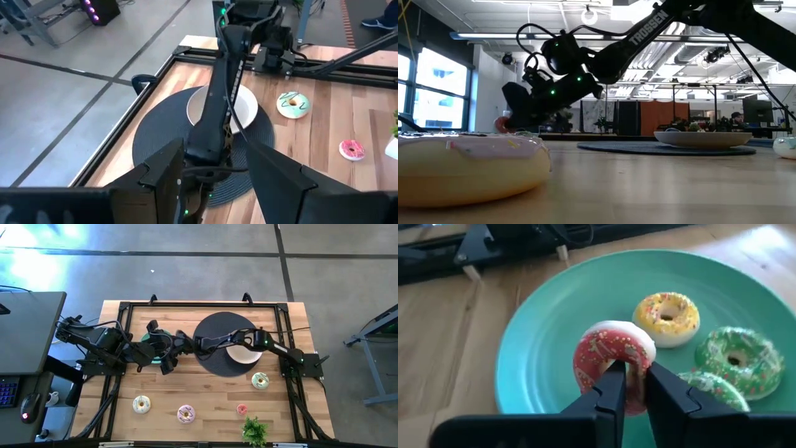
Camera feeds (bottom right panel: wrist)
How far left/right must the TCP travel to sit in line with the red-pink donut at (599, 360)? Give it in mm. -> left 19
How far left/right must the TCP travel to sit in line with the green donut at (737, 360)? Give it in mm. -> right 64
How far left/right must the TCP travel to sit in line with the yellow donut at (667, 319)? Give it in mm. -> right 26
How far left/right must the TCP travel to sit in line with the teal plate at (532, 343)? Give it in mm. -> left 73
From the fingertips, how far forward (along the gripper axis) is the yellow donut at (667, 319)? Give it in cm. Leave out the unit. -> 5.8
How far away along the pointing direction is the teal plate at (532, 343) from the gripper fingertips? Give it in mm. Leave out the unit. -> 52
